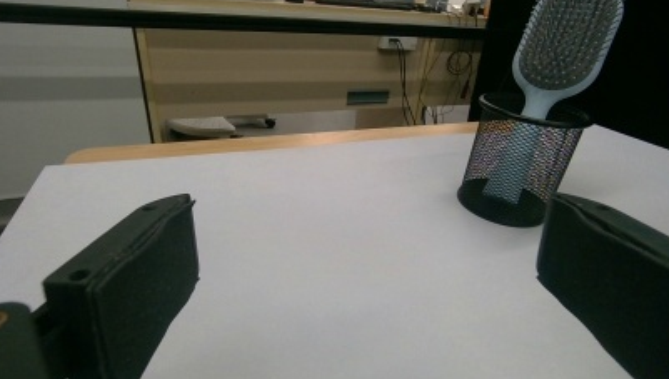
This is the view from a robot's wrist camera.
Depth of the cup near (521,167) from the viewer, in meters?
In camera coordinates, the cup near (521,167) has a depth of 0.300 meters.
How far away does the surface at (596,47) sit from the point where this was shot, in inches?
From where the picture was taken, the surface at (596,47) is about 12.3 inches away.
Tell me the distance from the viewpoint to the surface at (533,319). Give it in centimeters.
Seen from the camera, the surface at (533,319) lies at a depth of 22.8 centimeters.
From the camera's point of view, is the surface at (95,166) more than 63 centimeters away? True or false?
false
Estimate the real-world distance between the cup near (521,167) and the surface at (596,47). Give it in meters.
The distance from the cup near (521,167) to the surface at (596,47) is 0.127 meters.
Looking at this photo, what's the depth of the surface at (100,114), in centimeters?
The surface at (100,114) is at a depth of 120.9 centimeters.
